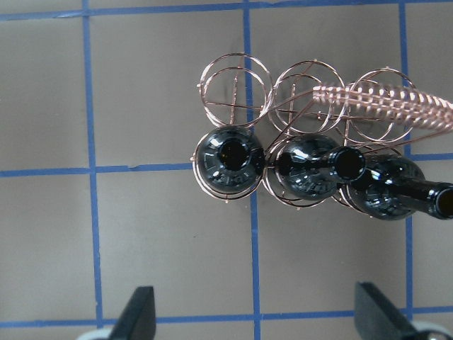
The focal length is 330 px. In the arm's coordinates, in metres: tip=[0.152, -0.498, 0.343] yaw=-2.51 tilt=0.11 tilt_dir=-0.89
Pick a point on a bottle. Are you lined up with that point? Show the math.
Bottle: at (392, 189)
Spot straight below the gripper: (238, 212)
Offset right in the picture ~ 0.145 m
Offset up in the picture ~ 0.040 m
Picture right, in the arm's axes = (cos(yaw), sin(yaw)) = (cos(-2.51), sin(-2.51)) = (-0.807, -0.590)
Picture up, in the arm's axes = (-sin(yaw), cos(yaw)) = (0.590, -0.807)
Move = offset right * picture right + offset up * picture up = 0.145 * (-0.807, -0.590) + 0.040 * (0.590, -0.807) = (-0.093, -0.118) m
New position = tip + move = (0.152, -0.498) + (-0.093, -0.118) = (0.059, -0.616) m
Distance to move = sqrt((-0.093)**2 + (-0.118)**2) = 0.150 m
Lined up (within 0.02 m)? 0.150 >= 0.02, so no
